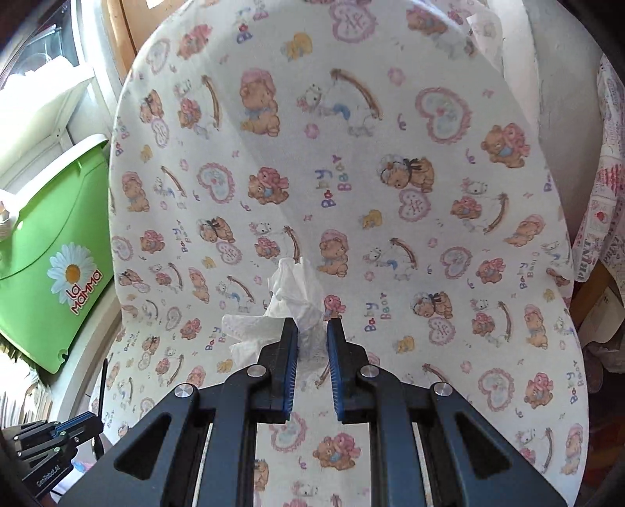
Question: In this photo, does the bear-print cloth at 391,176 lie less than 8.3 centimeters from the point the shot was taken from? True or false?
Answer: false

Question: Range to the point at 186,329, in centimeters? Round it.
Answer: 26

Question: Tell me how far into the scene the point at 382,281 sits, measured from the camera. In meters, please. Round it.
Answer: 0.21

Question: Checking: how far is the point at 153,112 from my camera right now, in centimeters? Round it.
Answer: 14

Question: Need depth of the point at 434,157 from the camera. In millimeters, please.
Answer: 126

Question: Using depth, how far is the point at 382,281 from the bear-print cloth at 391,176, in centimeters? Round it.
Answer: 10

